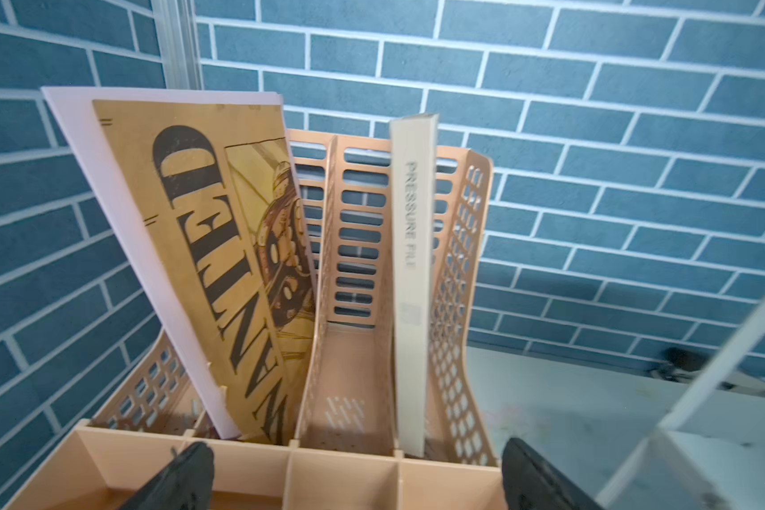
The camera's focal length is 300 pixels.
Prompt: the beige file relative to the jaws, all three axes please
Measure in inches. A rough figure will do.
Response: right by 1, then up by 0, then forward by 4

